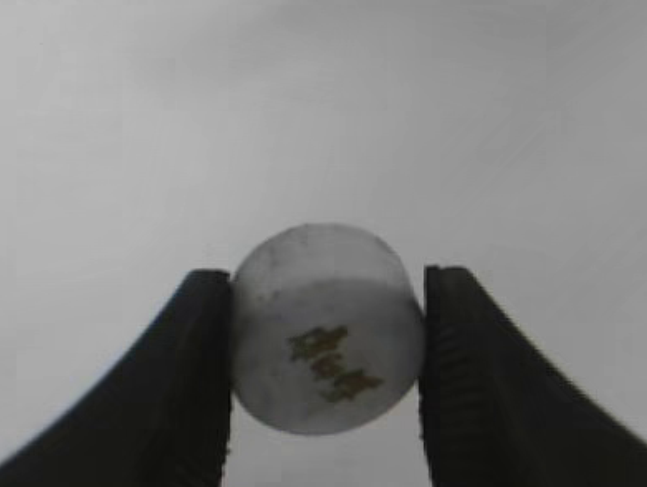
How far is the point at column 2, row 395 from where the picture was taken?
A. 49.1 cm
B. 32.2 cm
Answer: B
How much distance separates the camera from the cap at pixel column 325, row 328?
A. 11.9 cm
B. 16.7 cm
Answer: A
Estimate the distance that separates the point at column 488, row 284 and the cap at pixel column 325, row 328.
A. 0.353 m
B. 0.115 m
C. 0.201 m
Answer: C
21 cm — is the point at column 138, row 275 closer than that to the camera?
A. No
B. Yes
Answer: A
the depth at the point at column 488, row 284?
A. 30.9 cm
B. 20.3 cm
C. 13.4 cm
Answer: A
